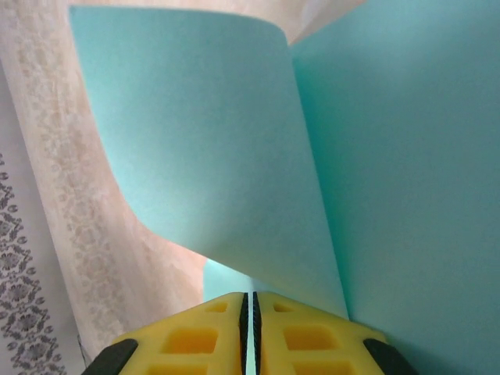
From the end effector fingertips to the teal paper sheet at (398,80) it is 72 mm.
